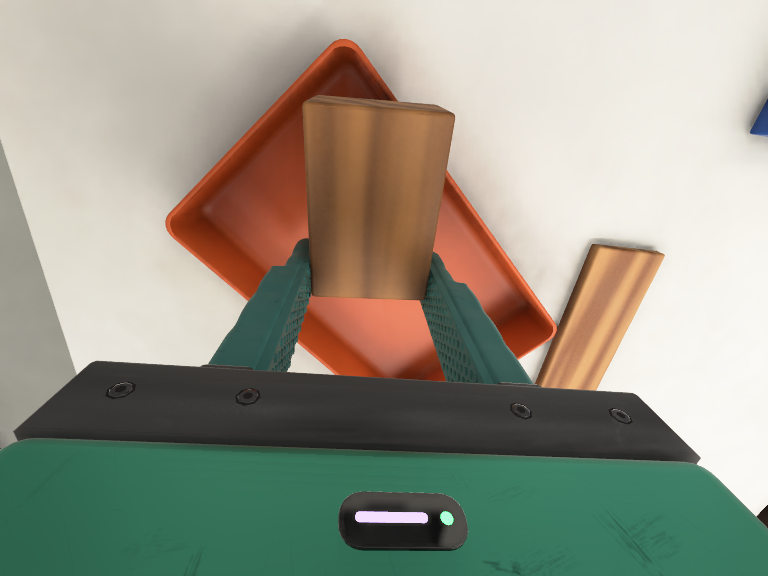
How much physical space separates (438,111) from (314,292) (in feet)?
0.329

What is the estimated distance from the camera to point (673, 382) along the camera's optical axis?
0.323m

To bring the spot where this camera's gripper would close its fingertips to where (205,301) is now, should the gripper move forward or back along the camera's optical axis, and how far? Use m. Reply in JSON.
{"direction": "forward", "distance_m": 0.050}

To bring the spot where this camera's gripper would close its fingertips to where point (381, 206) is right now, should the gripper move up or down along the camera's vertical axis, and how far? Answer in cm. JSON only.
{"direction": "up", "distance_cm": 2.1}

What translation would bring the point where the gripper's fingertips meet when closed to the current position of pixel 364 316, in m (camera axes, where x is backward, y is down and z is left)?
(-0.060, 0.037, 0.006)

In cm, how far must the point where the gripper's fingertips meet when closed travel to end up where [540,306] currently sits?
11.7

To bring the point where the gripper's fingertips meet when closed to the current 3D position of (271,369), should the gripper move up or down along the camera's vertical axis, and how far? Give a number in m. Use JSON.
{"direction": "down", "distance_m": 0.039}

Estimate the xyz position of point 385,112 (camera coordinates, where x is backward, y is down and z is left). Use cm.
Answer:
(-13.2, -6.8, -0.1)

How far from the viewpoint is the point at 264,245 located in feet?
0.781

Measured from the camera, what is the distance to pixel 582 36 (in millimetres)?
198

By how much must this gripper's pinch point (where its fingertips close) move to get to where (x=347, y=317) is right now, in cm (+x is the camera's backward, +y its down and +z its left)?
(-6.0, 3.8, 1.9)

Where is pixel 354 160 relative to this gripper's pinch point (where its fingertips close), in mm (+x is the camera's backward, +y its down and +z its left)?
(67, -38, 2)

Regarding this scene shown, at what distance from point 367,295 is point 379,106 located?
0.087 m

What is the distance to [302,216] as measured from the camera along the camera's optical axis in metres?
0.231

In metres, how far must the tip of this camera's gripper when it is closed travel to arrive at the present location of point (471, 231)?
0.084

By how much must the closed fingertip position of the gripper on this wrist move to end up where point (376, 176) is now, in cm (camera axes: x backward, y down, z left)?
(6.3, -3.2, -0.7)

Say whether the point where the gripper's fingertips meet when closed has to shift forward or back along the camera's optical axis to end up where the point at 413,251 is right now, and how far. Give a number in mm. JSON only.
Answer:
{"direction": "back", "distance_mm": 43}

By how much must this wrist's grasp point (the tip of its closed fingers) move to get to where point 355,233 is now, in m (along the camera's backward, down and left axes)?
(0.050, -0.010, 0.003)

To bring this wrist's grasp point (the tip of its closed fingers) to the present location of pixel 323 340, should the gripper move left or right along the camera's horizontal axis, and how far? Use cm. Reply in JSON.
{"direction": "left", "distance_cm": 3.5}

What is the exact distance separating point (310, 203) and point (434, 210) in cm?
5.5
